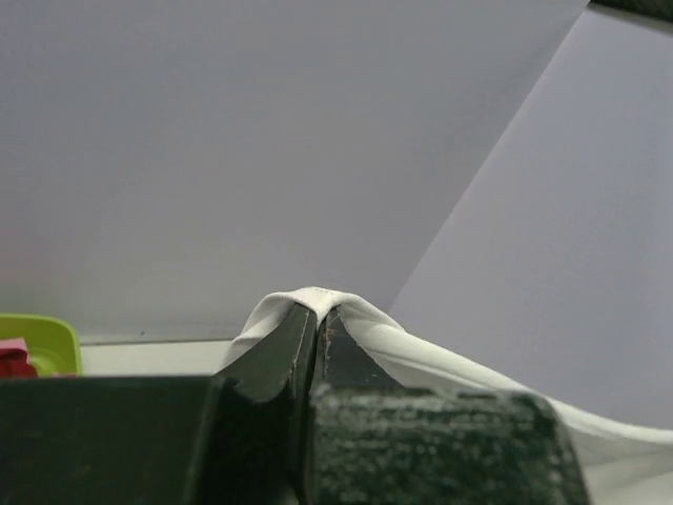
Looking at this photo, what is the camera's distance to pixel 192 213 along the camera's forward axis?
0.735m

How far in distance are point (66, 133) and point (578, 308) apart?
0.935 metres

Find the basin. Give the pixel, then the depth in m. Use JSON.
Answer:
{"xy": [41, 339], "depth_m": 0.708}

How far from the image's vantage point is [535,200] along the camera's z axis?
35.35 inches

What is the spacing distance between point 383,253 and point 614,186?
511 millimetres

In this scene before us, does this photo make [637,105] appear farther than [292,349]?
Yes

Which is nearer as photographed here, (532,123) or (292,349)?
(292,349)

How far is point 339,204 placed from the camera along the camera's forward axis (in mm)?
880

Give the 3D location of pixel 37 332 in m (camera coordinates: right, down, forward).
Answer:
(-0.511, 0.130, 0.703)

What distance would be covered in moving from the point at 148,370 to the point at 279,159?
0.486 meters

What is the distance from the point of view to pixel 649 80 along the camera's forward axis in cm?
74.0

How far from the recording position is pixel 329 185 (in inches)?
32.82

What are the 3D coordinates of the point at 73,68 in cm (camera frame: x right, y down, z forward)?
(-33.1, -23.9, 51.8)

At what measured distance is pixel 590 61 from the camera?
81.6 centimetres

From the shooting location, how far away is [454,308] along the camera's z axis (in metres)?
1.064

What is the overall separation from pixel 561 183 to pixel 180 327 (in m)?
0.870

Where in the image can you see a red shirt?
[13,364]

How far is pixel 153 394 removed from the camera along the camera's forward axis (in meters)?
0.033

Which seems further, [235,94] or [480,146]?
[480,146]
